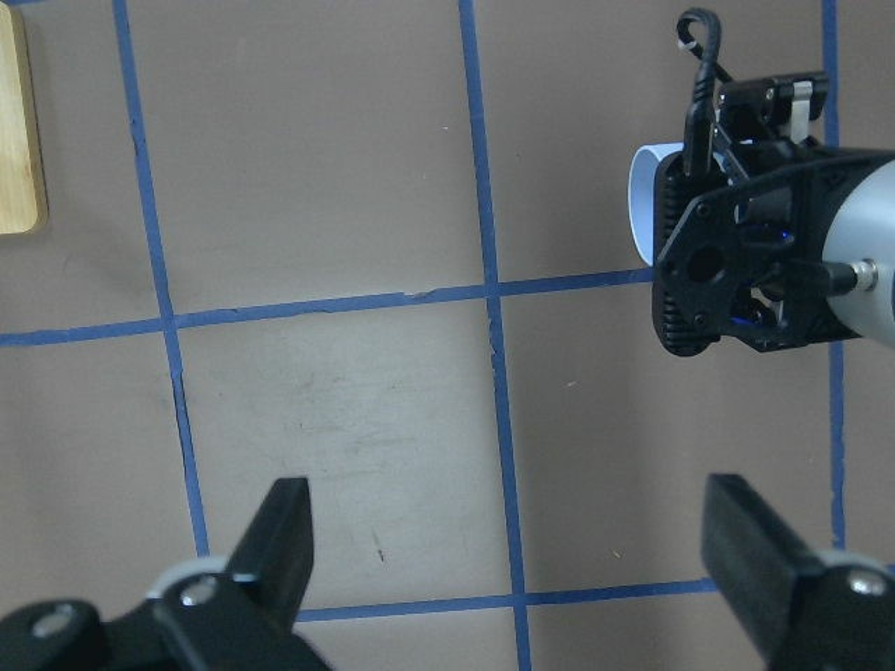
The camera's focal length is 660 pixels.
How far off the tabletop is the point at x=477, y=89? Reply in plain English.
Its height is 0 mm.
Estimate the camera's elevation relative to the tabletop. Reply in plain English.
It's 467 mm up.
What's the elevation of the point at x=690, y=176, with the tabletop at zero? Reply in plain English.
It's 191 mm up.
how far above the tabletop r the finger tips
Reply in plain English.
I'd estimate 314 mm.
